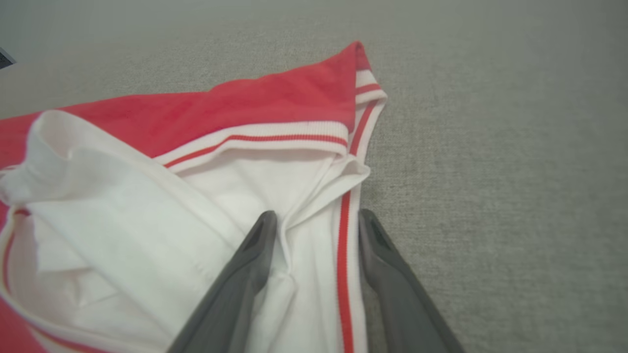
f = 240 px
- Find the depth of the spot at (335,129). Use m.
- 0.107 meters
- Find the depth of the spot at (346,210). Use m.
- 0.100 meters
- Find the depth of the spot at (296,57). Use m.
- 0.166 meters
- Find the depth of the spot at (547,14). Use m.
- 0.153 meters
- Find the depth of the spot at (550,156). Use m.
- 0.097 meters
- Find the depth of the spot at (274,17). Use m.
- 0.214 meters
